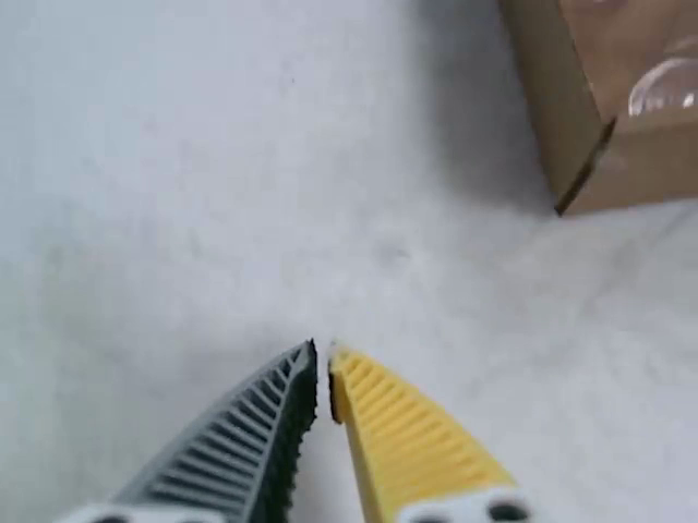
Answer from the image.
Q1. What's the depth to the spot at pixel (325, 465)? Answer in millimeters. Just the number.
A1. 173

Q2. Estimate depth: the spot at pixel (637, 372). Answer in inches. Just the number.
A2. 6.4

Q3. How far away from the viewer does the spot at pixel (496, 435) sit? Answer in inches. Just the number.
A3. 6.5

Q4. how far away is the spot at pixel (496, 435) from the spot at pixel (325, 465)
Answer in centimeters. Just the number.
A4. 6.0

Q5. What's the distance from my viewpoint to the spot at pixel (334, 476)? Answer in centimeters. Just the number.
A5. 17.2

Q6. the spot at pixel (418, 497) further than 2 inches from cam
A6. Yes.

